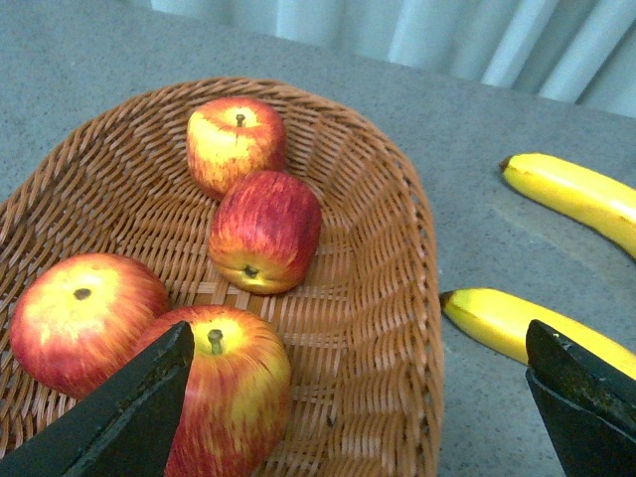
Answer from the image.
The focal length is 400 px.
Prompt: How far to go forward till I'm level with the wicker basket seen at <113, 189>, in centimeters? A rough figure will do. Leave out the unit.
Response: 18

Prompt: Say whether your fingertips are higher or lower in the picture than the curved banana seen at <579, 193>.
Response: lower

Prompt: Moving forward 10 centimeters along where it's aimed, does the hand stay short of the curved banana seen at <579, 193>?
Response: yes

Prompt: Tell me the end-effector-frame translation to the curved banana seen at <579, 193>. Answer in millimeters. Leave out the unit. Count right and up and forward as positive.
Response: [216, -61, 236]

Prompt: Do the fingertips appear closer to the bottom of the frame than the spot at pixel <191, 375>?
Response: no

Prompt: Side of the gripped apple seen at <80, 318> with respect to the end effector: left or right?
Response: left

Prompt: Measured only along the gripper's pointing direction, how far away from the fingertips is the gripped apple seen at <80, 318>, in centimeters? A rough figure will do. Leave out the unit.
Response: 6

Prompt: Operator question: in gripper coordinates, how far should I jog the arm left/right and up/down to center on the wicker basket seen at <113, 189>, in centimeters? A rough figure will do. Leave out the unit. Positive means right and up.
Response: [-15, -3]

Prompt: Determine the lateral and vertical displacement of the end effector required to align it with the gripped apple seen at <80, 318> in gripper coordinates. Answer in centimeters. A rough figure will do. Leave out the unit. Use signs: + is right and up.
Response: [-11, -4]

